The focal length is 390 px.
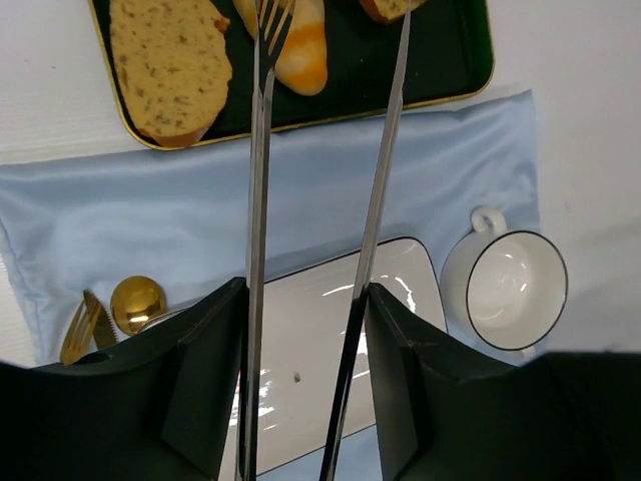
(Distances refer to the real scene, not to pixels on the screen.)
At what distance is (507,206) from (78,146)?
373 millimetres

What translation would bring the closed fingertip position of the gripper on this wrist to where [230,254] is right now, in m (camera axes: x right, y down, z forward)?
(-0.067, -0.009, 0.172)

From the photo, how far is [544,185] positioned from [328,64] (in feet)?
0.81

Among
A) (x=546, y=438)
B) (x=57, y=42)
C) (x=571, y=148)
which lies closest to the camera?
(x=546, y=438)

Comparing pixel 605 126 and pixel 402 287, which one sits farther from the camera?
pixel 605 126

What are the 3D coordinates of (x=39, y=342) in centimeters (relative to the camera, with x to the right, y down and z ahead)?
(-20.9, 7.3, 28.9)

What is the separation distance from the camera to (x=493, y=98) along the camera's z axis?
364 mm

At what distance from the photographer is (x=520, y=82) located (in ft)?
1.23

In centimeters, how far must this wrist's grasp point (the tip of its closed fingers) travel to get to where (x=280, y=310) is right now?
18.5

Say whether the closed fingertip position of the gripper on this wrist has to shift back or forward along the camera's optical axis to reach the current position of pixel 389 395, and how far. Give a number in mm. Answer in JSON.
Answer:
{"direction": "back", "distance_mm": 58}

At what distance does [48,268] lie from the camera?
0.29 metres

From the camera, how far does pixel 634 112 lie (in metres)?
0.41

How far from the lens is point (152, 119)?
0.27 m

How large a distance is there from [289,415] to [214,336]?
10.52 inches

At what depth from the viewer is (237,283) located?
13.9 centimetres

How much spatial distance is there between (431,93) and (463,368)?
331 mm

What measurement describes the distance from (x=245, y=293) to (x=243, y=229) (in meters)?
0.18

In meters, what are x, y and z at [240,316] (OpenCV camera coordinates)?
(-0.028, 0.025, 0.136)

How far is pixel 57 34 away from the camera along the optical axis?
0.914 ft

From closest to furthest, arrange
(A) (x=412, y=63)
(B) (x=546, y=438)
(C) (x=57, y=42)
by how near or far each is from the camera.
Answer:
1. (B) (x=546, y=438)
2. (C) (x=57, y=42)
3. (A) (x=412, y=63)

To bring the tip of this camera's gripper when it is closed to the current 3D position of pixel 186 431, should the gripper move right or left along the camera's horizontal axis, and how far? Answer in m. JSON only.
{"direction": "left", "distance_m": 0.023}

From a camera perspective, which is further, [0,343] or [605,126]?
[605,126]

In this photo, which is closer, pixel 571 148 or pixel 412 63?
pixel 412 63

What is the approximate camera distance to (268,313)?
32.7 cm

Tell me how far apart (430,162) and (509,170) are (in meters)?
0.09

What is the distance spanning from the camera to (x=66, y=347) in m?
0.30

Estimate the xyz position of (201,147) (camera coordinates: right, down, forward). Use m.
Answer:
(-0.089, -0.072, 0.294)
